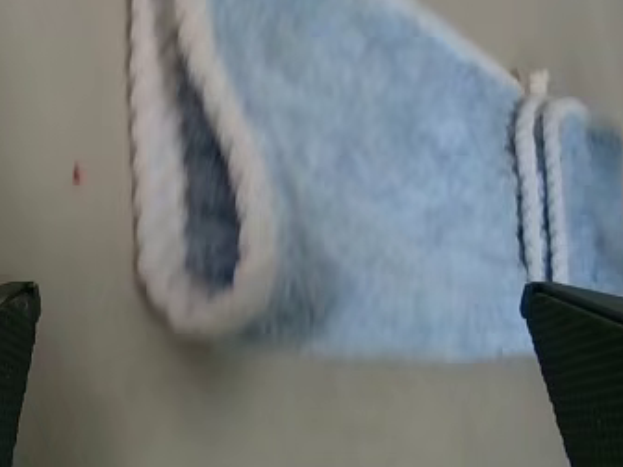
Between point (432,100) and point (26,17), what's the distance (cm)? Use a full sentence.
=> distance from point (432,100) to point (26,17) is roughly 14.9 cm
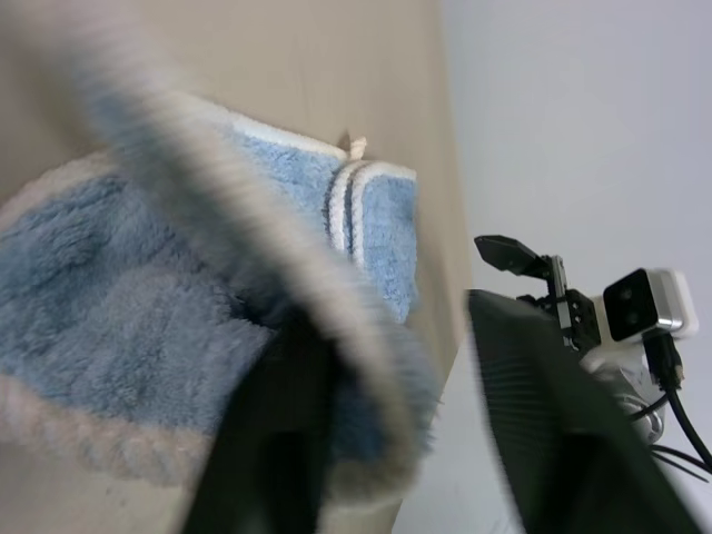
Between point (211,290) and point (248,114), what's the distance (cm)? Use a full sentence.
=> distance from point (211,290) to point (248,114) is roughly 12.4 cm
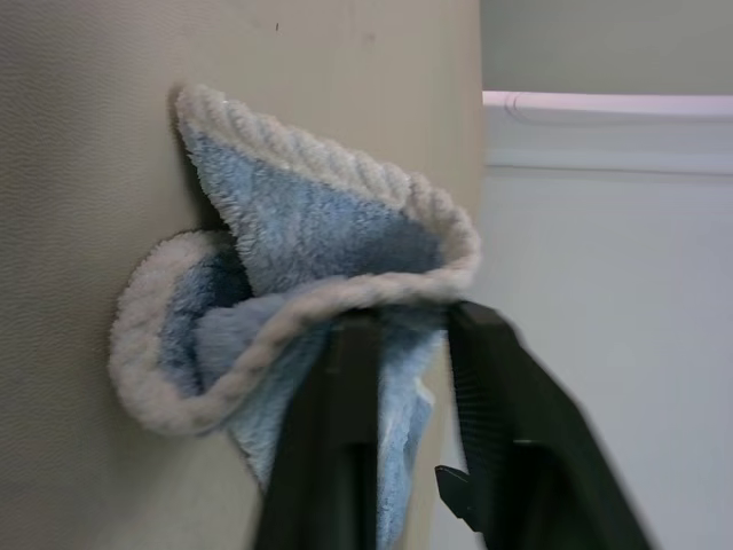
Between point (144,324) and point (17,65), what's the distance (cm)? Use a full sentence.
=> distance from point (144,324) to point (17,65) is roughly 4.9 cm
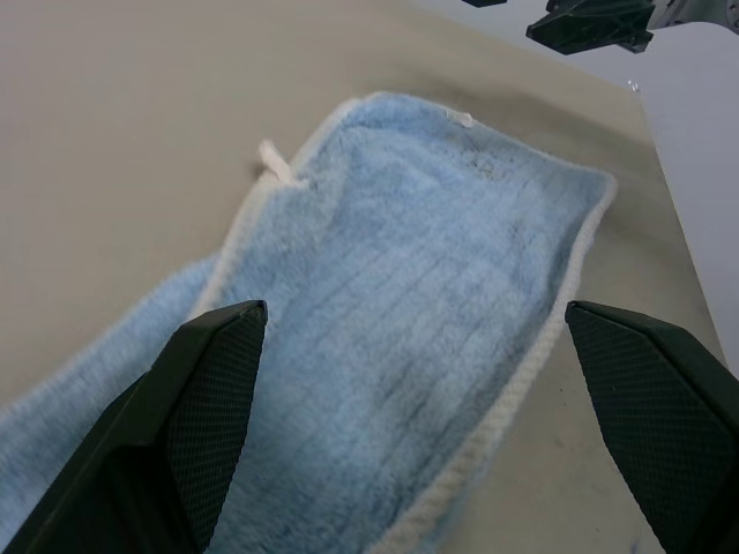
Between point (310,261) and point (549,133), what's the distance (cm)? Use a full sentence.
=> distance from point (310,261) to point (549,133) is roughly 21.3 cm
